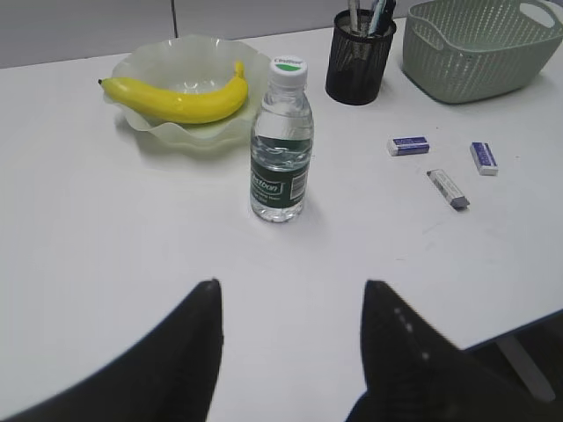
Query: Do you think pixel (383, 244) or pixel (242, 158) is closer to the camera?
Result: Pixel (383, 244).
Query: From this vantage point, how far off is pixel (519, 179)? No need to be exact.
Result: 52 centimetres.
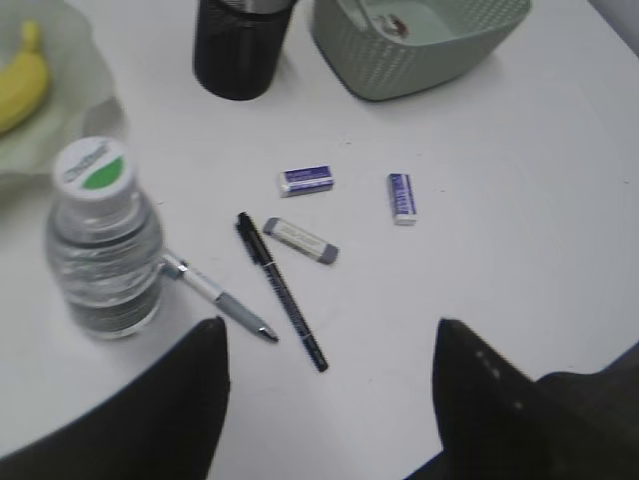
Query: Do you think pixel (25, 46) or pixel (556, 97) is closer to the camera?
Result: Pixel (25, 46).
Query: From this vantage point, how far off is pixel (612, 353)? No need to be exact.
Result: 45 centimetres.
